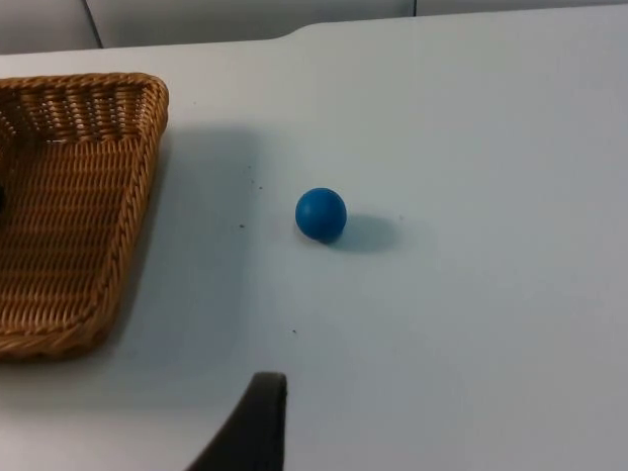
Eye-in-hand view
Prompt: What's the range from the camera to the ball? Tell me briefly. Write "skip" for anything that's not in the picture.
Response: That's 46.5 cm.

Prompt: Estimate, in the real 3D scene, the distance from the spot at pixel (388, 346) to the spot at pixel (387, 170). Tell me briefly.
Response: Roughly 18.0 cm.

